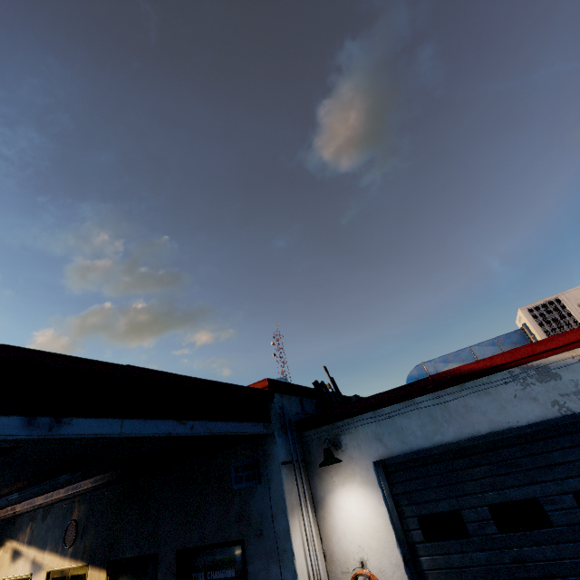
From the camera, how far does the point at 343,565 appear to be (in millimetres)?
4930

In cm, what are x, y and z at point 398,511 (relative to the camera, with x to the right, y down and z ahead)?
(185, 378, 494)

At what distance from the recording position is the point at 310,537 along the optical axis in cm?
507

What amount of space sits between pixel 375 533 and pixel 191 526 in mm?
3557

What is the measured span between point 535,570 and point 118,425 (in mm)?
5746

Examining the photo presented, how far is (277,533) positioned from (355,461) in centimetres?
176

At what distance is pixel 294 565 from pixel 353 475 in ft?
5.38

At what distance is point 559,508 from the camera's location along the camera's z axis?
3.99 metres

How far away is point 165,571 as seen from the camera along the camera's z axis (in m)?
5.71

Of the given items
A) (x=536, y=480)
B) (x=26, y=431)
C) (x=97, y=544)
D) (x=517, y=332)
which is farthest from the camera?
(x=97, y=544)

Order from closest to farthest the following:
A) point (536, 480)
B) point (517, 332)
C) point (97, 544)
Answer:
point (536, 480) → point (517, 332) → point (97, 544)

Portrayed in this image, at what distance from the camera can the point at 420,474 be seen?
4965 millimetres

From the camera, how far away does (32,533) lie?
8.53 metres

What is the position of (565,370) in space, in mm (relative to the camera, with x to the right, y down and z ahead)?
(4123, 1202, 4348)

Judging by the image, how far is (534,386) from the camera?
4.47m

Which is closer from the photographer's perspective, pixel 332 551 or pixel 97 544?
pixel 332 551

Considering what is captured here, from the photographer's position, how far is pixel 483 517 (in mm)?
4363

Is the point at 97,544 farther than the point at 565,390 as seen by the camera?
Yes

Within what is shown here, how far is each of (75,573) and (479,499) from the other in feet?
30.7

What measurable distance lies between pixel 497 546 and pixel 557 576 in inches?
25.5

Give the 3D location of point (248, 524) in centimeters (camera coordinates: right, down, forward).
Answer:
(-73, 417, 516)

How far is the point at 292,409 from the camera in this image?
641cm

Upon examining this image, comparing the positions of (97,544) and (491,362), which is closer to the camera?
(491,362)
